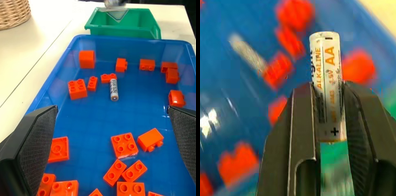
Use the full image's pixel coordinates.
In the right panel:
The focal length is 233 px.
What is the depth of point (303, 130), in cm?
6.6
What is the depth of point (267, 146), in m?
0.06
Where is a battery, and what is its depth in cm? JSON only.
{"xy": [327, 82], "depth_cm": 9.7}
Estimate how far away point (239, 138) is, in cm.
20.4
